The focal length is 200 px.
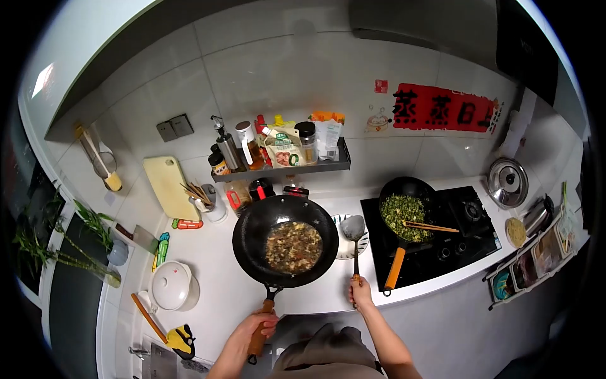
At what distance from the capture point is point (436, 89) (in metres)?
0.530

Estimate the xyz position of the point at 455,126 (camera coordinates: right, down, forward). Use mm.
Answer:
(692, -264, 622)

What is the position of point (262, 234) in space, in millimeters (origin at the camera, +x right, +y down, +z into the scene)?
(-122, 160, 625)

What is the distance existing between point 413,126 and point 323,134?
38.5 cm

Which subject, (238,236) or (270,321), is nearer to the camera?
(270,321)

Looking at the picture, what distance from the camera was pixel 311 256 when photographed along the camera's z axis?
0.614 m

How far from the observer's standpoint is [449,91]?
53.2 cm

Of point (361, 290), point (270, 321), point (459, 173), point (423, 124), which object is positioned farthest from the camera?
point (459, 173)

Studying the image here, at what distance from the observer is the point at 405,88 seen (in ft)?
1.784

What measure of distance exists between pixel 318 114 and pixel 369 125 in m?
0.219

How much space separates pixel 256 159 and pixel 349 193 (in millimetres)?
564

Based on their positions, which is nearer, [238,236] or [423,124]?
[238,236]

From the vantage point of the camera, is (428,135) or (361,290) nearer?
(361,290)

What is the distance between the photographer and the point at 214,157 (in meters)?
0.639

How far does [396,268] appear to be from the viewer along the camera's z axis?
504 mm

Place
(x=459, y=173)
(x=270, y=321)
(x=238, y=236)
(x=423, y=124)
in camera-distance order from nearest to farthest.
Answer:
(x=270, y=321) < (x=238, y=236) < (x=423, y=124) < (x=459, y=173)

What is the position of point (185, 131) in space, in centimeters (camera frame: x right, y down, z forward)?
(-43.8, -21.3, 63.8)

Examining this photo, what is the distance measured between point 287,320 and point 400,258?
2.962 ft

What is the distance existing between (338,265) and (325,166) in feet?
1.272

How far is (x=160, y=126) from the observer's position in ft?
2.027

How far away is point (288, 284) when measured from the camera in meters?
0.518

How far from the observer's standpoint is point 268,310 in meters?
0.405

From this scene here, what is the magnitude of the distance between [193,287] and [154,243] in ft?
1.498
